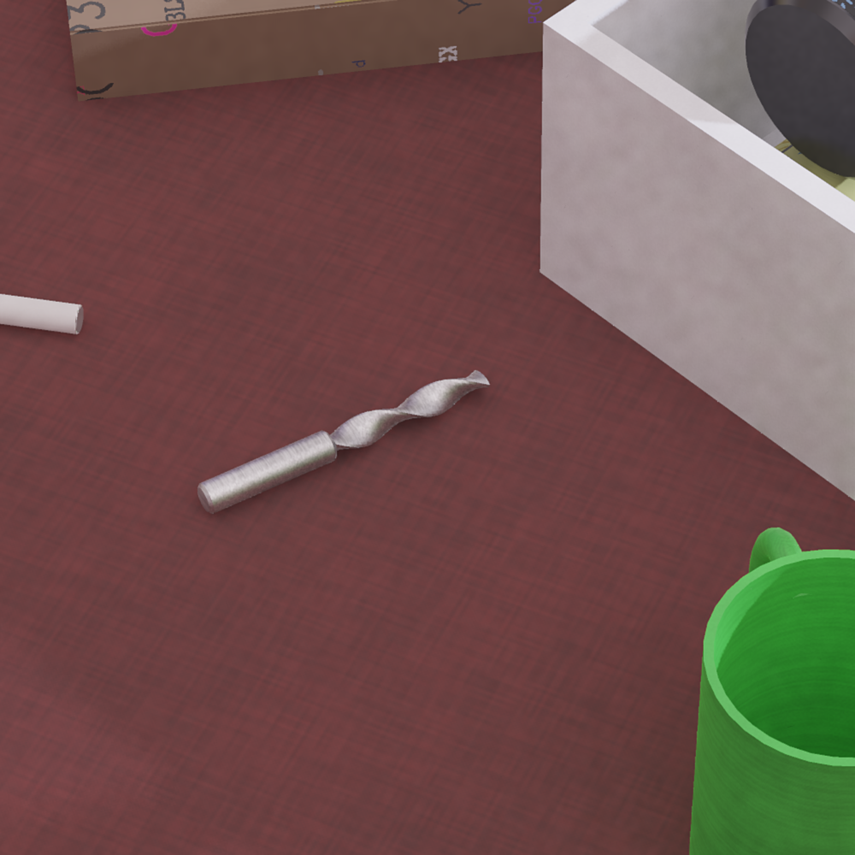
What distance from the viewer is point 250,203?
4.322 feet

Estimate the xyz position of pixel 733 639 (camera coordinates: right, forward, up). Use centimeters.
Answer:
(9.2, 107.2, -6.4)

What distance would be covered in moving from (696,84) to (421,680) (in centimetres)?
25.2

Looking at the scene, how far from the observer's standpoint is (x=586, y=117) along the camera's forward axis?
1.213m

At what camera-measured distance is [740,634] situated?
1075 mm

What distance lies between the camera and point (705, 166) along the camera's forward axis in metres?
1.176

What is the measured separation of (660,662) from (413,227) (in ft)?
0.718

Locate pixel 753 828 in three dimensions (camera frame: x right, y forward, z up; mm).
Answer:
(96, 1051, -118)

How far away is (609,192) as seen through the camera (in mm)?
1228

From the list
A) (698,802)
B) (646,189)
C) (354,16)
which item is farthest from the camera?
(354,16)

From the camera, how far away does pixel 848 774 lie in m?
1.016

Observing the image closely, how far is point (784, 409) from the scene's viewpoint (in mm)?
1219

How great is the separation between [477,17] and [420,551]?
24.9 centimetres

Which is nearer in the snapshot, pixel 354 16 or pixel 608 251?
pixel 608 251

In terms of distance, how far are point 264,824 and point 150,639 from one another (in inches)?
3.35

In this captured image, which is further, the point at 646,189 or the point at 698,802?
the point at 646,189

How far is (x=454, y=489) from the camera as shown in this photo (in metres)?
1.222

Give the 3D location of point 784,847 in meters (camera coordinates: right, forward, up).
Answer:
(0.105, 1.049, -0.124)

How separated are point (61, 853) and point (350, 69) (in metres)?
0.372

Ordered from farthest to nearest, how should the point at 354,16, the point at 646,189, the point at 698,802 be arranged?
the point at 354,16, the point at 646,189, the point at 698,802

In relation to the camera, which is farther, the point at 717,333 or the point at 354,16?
the point at 354,16

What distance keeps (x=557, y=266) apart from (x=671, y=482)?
103mm

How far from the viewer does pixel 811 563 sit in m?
1.067
